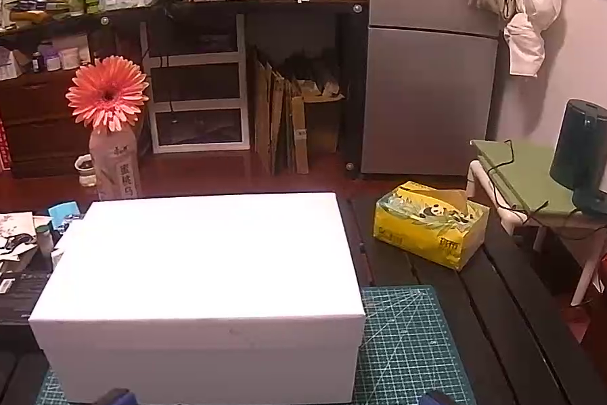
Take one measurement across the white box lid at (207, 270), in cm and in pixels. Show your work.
Real size ≈ 28.7 cm
Endpoints: (53, 273), (353, 269)
Size in the image = √((353 − 53)² + (273 − 269)²) = 300 px
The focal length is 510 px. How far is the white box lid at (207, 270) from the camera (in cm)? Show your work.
Distance from the camera = focal length × real size ÷ size in the image = 510 × 28.7 ÷ 300 = 48.8 cm
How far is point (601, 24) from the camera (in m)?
1.067
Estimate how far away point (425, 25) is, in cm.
157.8
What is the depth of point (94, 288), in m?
0.439
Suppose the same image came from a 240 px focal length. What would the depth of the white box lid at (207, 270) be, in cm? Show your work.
Distance from the camera = focal length × real size ÷ size in the image = 240 × 28.7 ÷ 300 = 23.0 cm
